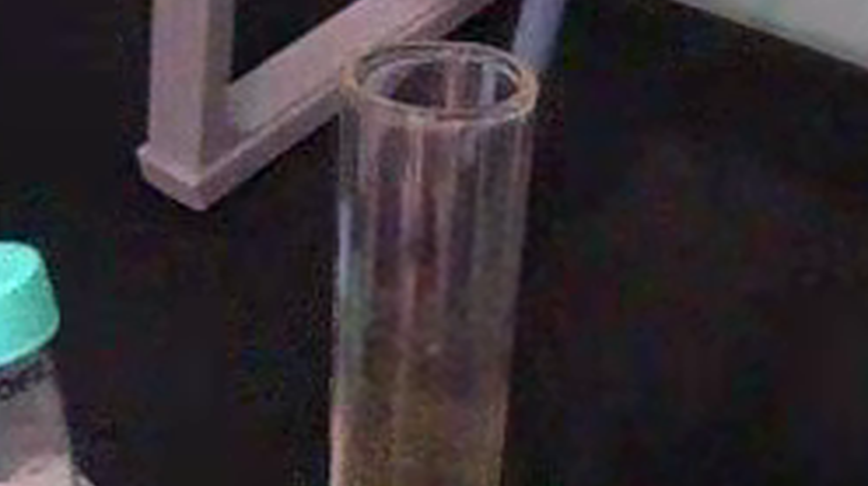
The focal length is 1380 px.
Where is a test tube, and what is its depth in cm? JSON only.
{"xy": [435, 127], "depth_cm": 11.0}
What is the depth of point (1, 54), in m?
0.468
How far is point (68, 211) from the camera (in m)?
0.401
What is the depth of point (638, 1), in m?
0.467
